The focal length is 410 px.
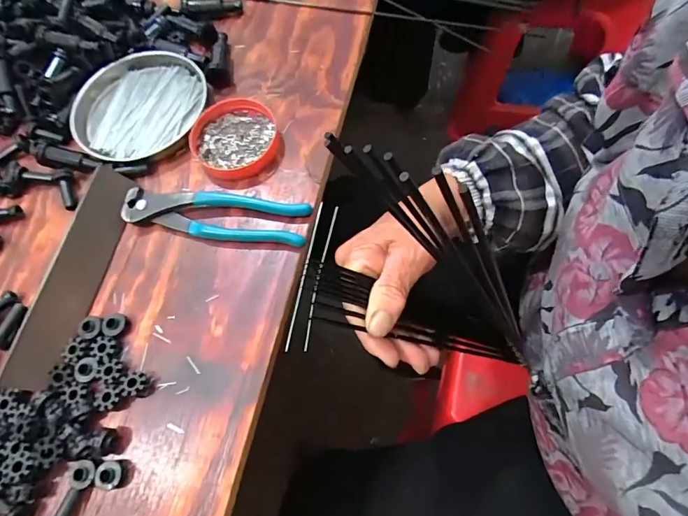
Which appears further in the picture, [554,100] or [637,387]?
[554,100]

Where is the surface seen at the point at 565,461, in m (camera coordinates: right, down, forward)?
(0.201, 0.185, 0.374)

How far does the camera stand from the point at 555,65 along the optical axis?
1298 mm

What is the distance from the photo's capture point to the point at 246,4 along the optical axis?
48.0 cm

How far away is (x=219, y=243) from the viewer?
0.36m

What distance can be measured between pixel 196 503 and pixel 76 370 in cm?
13.7

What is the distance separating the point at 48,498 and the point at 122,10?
476 mm

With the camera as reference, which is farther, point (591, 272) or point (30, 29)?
point (30, 29)

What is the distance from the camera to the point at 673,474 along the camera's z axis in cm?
18.6

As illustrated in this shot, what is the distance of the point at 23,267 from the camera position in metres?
0.37

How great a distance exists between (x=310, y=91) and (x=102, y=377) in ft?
1.04

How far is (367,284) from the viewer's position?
29.0 centimetres

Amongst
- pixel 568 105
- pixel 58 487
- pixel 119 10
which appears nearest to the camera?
pixel 58 487

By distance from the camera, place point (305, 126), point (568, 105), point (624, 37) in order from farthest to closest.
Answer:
point (624, 37) → point (305, 126) → point (568, 105)

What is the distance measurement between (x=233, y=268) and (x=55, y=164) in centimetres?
22.0

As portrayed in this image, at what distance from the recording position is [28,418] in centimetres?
29.8

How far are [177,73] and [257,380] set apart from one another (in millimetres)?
335

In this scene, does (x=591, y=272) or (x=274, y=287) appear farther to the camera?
(x=274, y=287)

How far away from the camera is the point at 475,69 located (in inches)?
46.06

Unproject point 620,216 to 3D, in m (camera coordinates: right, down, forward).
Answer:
(0.153, -0.023, 0.228)

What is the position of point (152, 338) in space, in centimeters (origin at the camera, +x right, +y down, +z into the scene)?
(-15.4, 6.4, 33.2)

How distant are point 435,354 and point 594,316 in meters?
0.11

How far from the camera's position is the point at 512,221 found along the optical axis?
0.33 m
